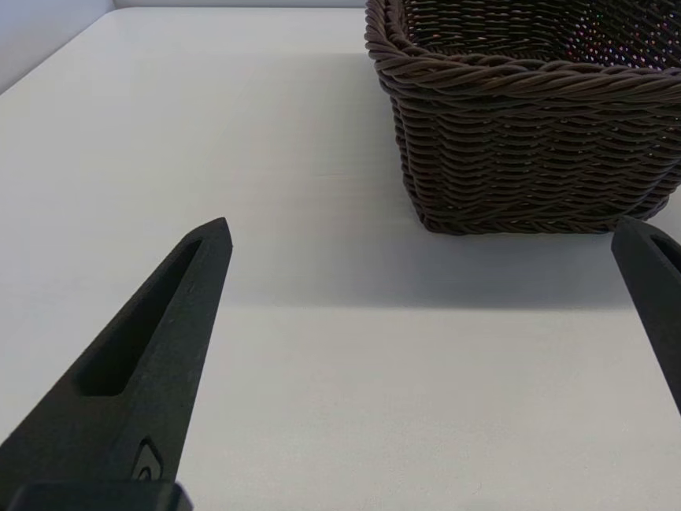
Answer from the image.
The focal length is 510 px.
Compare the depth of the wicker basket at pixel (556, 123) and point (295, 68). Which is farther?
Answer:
Point (295, 68)
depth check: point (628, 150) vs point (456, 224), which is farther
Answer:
Point (456, 224)
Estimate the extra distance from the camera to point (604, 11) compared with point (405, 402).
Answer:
Roughly 0.171 m
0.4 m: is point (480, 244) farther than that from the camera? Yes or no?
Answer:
No
